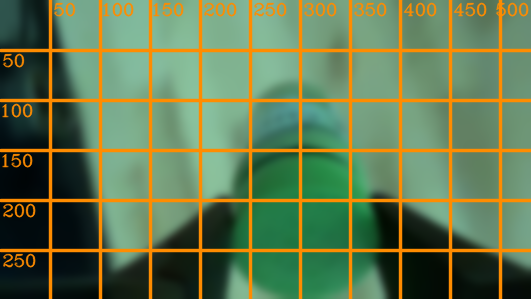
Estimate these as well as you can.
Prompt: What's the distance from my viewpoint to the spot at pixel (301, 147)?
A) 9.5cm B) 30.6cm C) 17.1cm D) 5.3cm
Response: A

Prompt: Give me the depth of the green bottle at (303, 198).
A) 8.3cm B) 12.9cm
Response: A

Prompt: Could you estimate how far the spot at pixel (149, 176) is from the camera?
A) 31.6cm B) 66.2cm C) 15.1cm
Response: A

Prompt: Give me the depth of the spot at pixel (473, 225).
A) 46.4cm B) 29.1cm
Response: B

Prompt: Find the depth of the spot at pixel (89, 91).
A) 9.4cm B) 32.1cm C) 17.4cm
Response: B

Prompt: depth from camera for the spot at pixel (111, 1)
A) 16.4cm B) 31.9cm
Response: B

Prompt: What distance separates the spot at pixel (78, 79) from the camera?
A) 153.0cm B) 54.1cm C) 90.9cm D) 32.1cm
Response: D

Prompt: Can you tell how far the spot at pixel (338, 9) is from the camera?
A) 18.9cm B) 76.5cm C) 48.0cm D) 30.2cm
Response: D

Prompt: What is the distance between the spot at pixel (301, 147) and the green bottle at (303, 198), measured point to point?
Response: 1.8cm

